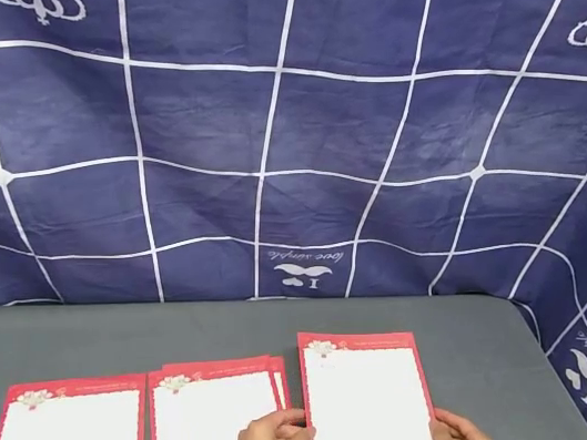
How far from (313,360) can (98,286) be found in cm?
33.4

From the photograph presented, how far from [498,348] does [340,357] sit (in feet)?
0.95

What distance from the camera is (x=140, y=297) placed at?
0.79 metres

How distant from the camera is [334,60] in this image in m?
0.52

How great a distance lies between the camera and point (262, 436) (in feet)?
1.80

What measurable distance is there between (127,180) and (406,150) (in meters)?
0.35

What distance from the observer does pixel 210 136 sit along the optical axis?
1.921ft

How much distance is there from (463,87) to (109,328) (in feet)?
2.03

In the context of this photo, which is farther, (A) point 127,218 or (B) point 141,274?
(B) point 141,274

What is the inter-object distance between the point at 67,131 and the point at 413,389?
56.1 centimetres

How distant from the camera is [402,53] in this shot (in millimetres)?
537

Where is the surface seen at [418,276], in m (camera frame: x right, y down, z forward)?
(0.209, 0.105, 0.849)

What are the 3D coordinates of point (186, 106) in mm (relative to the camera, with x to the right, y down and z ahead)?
(-116, -137, 557)

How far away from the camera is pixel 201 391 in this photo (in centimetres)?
69.1

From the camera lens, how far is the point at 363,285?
2.769ft

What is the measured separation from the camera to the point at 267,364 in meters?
0.74

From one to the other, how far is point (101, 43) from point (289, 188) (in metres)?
0.28

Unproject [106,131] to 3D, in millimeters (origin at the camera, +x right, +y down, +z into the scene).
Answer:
(-218, -115, 601)

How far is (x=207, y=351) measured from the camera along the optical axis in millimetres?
751
